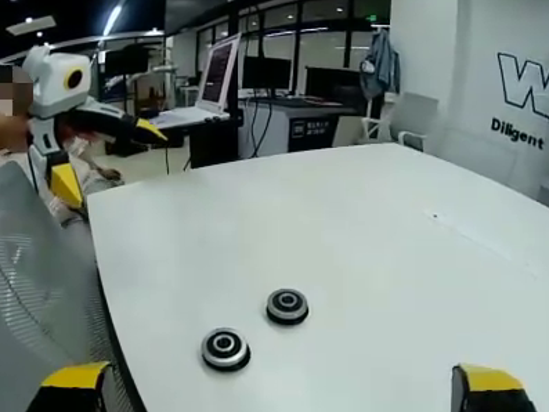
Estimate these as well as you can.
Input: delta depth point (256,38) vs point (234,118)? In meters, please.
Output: around 3.57 meters
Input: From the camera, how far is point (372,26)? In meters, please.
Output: around 2.94 meters
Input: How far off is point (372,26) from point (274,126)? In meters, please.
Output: around 2.07 meters
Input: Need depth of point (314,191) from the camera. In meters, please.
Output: around 0.62 meters
